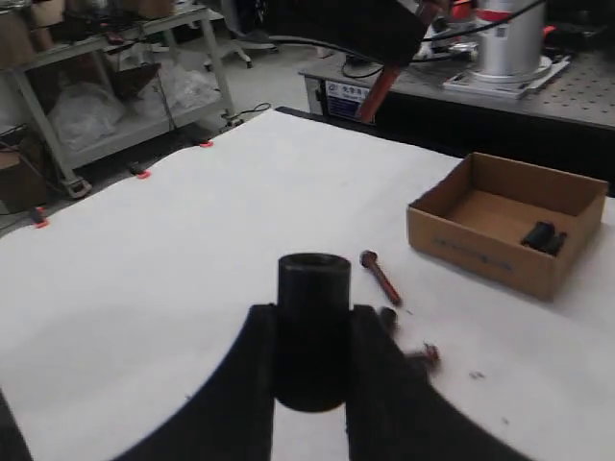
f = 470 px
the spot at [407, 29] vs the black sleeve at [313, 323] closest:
the black sleeve at [313, 323]
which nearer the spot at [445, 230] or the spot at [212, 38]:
the spot at [445, 230]
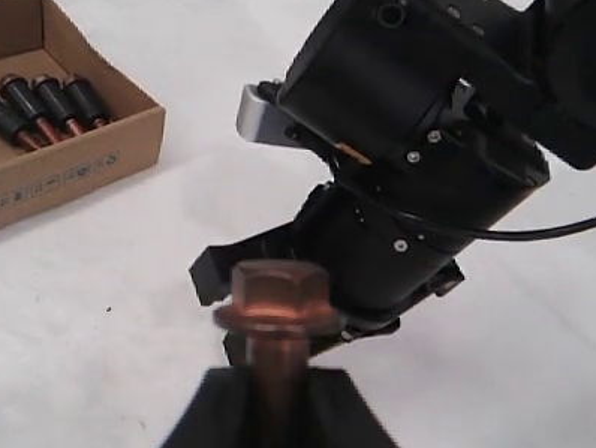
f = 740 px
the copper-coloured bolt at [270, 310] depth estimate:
10.6 cm
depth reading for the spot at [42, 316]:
42.4 cm
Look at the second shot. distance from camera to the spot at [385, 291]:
29.8 cm
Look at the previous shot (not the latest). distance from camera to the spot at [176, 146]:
265.6 cm
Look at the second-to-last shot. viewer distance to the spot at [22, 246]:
64.1 cm
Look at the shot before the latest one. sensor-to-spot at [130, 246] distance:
60.2 cm
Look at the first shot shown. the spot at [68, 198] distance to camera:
230.5 cm
